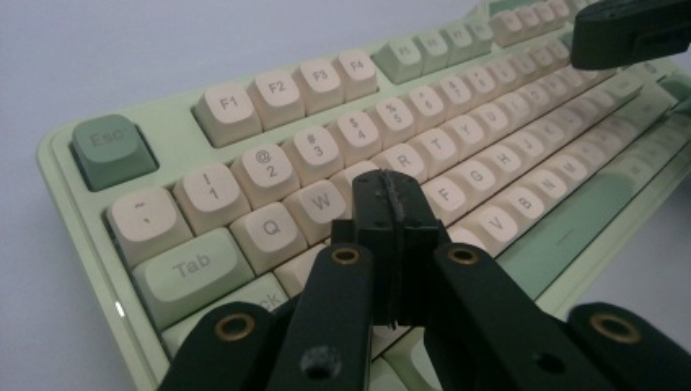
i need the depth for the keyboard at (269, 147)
11.6 cm
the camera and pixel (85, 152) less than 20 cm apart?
Yep
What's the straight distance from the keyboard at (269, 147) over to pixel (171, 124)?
3.5 cm
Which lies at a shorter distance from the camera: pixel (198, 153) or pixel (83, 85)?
Pixel (198, 153)
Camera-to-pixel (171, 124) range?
12.0 cm
